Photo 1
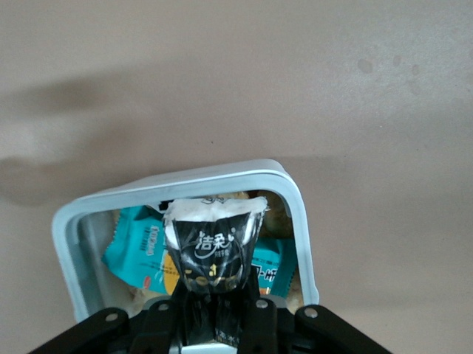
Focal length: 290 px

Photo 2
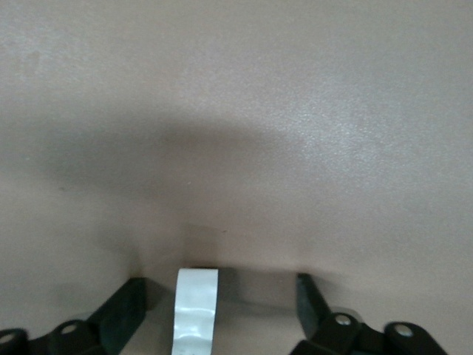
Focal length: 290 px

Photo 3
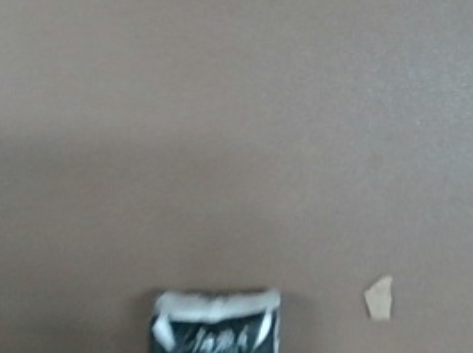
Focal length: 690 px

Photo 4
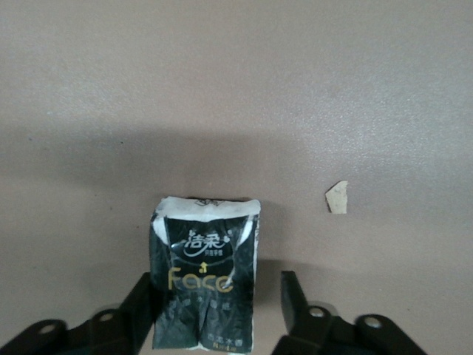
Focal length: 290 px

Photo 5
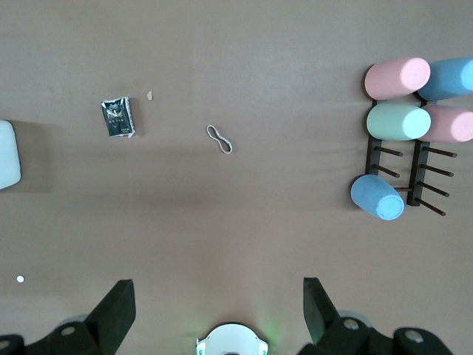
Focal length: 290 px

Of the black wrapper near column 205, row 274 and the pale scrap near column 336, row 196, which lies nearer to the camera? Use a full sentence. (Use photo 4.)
For the black wrapper near column 205, row 274 versus the pale scrap near column 336, row 196, closer to the camera is the black wrapper.

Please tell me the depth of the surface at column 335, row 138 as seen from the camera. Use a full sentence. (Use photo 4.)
From where the picture was taken, the surface at column 335, row 138 is about 0.15 meters away.

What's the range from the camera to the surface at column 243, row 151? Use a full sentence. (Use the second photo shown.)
The range from the camera to the surface at column 243, row 151 is 0.13 meters.

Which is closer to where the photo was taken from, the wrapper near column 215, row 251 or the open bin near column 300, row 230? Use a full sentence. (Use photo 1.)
In the depth comparison of the wrapper near column 215, row 251 and the open bin near column 300, row 230, the closer one is the wrapper.

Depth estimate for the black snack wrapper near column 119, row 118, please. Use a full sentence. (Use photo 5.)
Seen from the camera, the black snack wrapper near column 119, row 118 lies at a depth of 0.60 meters.

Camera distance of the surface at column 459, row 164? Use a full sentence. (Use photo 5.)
Relative to the camera, the surface at column 459, row 164 sits at a depth of 0.64 meters.

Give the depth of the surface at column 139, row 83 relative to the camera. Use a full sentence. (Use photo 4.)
The camera is separated from the surface at column 139, row 83 by 0.15 meters.

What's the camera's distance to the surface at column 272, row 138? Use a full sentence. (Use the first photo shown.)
The range from the camera to the surface at column 272, row 138 is 0.26 meters.

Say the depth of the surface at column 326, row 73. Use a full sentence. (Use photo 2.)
Relative to the camera, the surface at column 326, row 73 sits at a depth of 0.13 meters.

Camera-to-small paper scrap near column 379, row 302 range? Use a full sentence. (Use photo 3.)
The camera is separated from the small paper scrap near column 379, row 302 by 0.29 meters.

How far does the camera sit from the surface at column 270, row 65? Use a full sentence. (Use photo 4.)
The surface at column 270, row 65 has a depth from the camera of 0.15 meters.

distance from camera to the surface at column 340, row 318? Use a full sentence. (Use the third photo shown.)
The camera is separated from the surface at column 340, row 318 by 0.30 meters.

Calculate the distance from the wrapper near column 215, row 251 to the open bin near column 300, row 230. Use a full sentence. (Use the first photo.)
The wrapper near column 215, row 251 and the open bin near column 300, row 230 sit about 0.06 meters from each other.

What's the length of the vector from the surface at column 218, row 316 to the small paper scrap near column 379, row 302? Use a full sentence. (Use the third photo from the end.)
As the crow flies, the surface at column 218, row 316 to the small paper scrap near column 379, row 302 is 0.07 meters.

